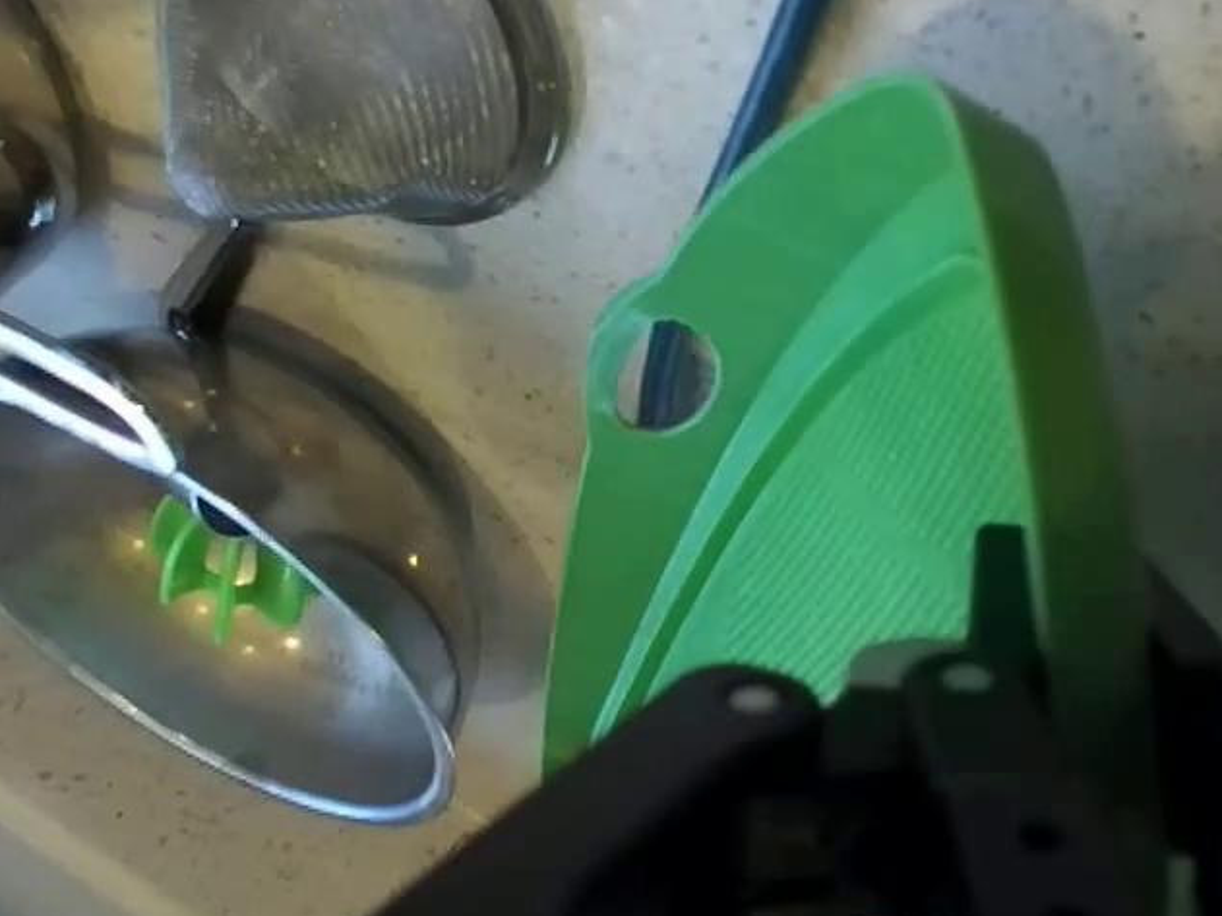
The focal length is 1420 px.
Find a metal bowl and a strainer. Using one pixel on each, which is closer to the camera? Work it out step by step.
Metal bowl: pixel (312, 705), depth ≈ 47.0 cm
Strainer: pixel (363, 66), depth ≈ 27.9 cm
Compare the depths: 27.9 < 47.0
Answer: strainer
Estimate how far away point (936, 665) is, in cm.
13.1
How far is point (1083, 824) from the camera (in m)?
0.100
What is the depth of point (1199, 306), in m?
0.274
